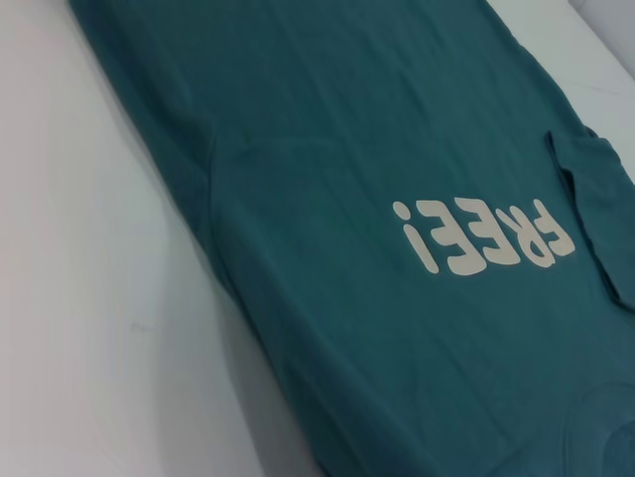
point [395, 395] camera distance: 27 centimetres
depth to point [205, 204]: 28 centimetres
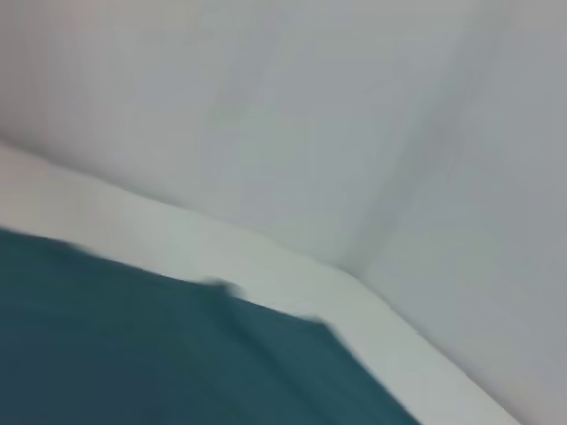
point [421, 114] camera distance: 125 centimetres
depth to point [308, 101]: 112 centimetres
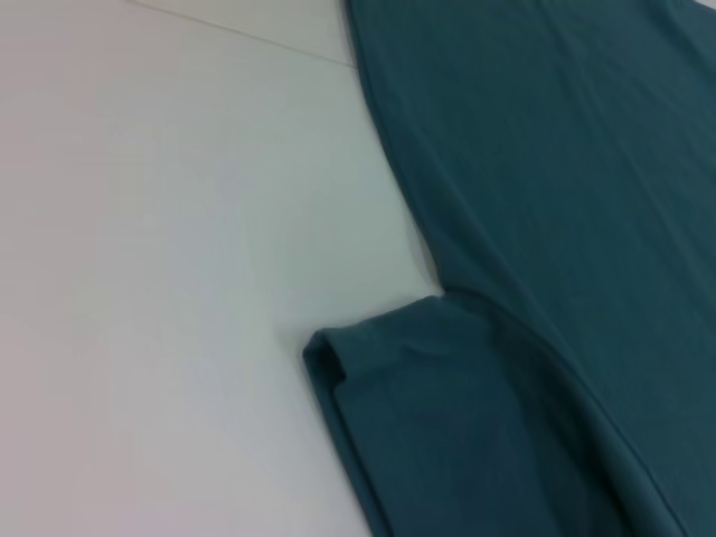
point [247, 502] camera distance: 19 centimetres
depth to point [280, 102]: 32 centimetres
